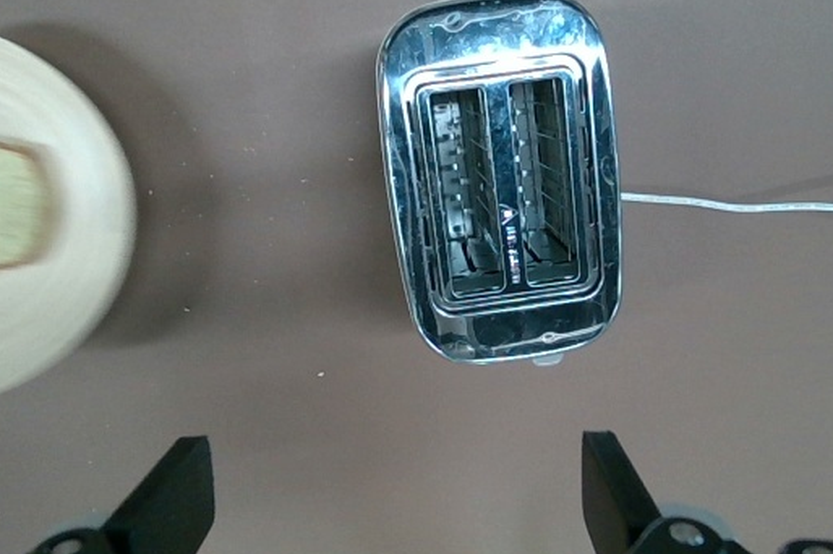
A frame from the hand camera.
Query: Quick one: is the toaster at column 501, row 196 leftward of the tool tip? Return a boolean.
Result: false
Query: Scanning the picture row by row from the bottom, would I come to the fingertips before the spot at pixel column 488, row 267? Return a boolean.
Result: true
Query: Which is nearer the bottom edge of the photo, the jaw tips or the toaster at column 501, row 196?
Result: the jaw tips
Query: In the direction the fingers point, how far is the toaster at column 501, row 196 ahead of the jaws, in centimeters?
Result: 26.8
